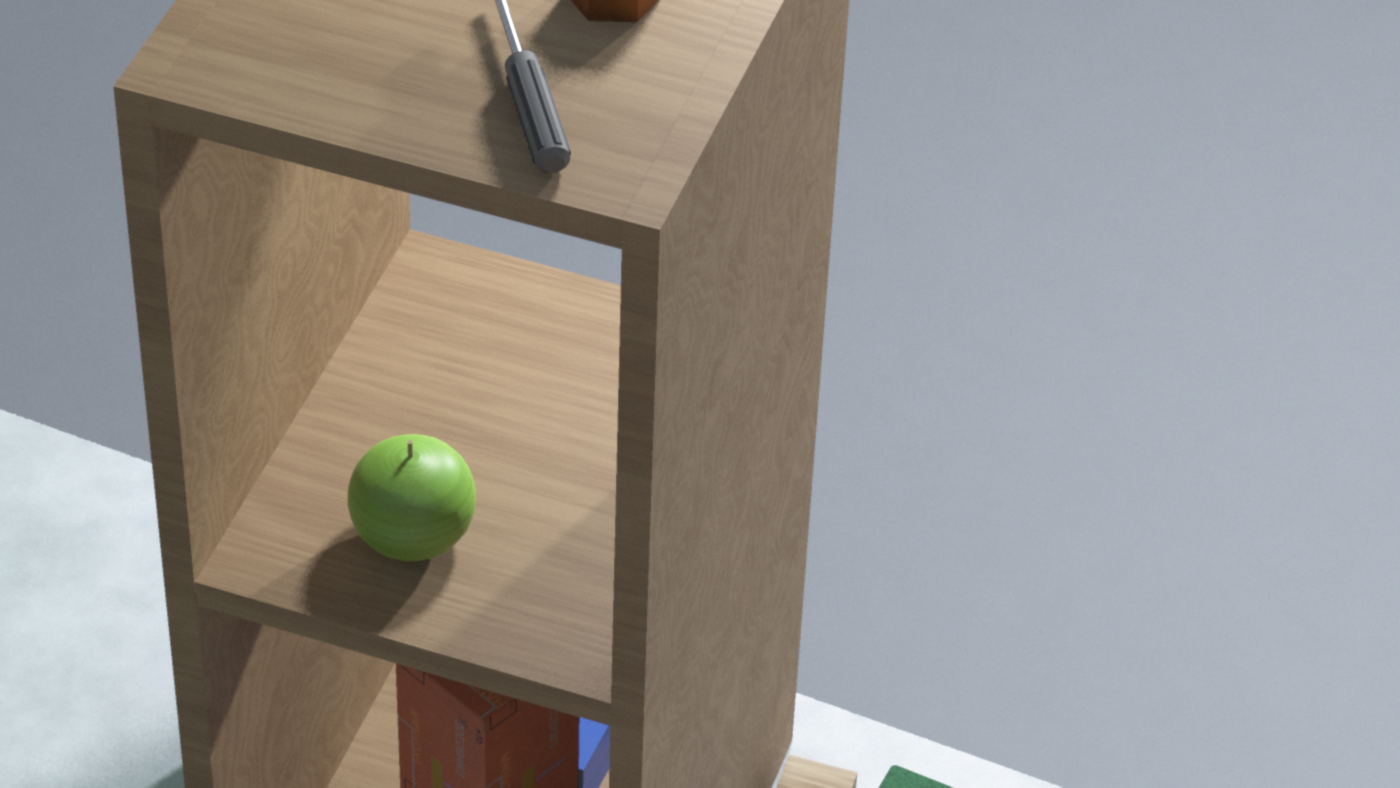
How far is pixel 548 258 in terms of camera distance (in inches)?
148.26

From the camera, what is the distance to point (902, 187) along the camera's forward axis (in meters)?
3.86

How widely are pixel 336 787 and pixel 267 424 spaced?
344 millimetres

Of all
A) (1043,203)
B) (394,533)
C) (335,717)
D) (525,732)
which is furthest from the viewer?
(1043,203)

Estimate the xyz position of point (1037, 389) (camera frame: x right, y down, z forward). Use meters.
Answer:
(0.328, -0.004, 3.656)

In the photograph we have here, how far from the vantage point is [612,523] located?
1.90 m

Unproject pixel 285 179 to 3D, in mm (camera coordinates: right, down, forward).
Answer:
(-202, -105, 1838)

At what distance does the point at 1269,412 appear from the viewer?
3.64 meters

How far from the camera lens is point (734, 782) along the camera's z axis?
2090 millimetres

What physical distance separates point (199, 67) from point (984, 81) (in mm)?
2391

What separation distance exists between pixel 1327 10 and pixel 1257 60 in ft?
0.40

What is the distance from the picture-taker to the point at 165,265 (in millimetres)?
1713

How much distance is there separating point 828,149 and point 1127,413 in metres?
1.79

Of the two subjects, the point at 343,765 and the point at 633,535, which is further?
the point at 343,765

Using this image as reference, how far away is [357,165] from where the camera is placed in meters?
1.63

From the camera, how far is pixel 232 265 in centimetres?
179.8

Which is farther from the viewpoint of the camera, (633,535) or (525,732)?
(525,732)

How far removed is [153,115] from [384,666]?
645 millimetres

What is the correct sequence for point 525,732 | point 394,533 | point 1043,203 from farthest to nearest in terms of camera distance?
point 1043,203 > point 525,732 > point 394,533

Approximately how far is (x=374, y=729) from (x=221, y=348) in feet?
1.49

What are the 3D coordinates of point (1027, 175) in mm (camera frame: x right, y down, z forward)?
(338, -225, 3878)

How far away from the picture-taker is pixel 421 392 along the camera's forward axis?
6.440 ft
